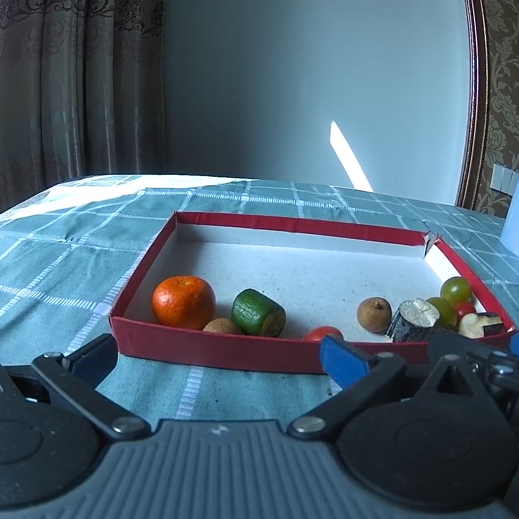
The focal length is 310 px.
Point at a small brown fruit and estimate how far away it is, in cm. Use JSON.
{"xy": [222, 327], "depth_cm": 18.6}
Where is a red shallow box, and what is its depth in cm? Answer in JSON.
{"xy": [220, 351], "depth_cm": 17.6}
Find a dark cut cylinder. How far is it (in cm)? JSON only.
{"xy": [411, 320], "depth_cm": 18.2}
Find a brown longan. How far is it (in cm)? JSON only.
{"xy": [373, 315], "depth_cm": 20.6}
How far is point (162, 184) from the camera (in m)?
0.578
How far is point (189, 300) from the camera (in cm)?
20.0
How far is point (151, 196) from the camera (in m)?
0.499
